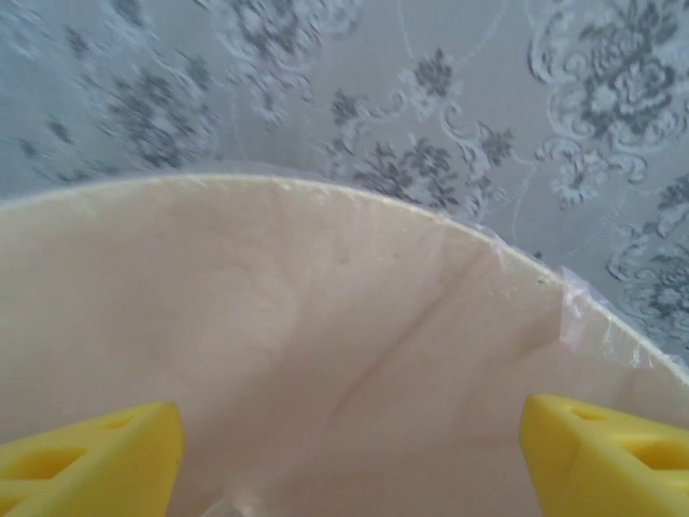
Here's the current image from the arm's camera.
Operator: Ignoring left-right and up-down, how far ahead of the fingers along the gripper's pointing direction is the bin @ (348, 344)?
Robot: Estimated 86 mm.
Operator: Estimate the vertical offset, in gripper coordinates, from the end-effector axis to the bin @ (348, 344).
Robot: Shift 44 mm down.
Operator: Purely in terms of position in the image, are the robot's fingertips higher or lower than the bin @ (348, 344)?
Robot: In the image, the robot's fingertips appear lower than the bin @ (348, 344).
